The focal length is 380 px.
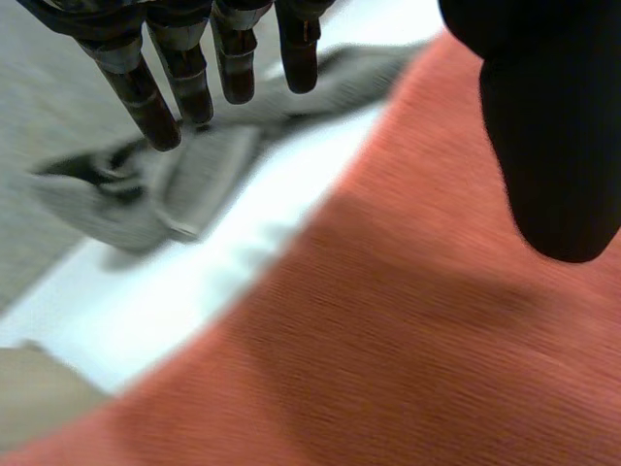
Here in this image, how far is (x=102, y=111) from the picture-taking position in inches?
19.91

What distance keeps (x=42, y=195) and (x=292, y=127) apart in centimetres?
21.8

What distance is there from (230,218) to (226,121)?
99 millimetres

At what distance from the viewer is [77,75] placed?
482 mm

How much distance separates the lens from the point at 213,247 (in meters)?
0.287

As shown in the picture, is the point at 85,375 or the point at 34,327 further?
the point at 34,327

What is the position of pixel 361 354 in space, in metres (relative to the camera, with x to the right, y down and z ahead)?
(0.020, 0.048, 0.154)

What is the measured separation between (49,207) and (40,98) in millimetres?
248

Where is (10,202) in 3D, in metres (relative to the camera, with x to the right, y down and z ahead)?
(-0.370, -0.042, 0.463)

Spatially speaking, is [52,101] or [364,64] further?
[52,101]

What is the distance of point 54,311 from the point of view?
379 mm

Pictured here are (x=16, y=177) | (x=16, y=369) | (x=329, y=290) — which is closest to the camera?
(x=329, y=290)

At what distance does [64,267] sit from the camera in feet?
1.556

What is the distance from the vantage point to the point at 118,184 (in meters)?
0.349

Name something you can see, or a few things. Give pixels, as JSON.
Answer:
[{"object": "orange towel", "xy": [437, 340]}]

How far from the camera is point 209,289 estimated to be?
0.254 metres

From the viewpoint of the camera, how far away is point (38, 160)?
0.473 metres

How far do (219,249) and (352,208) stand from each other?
0.119 meters
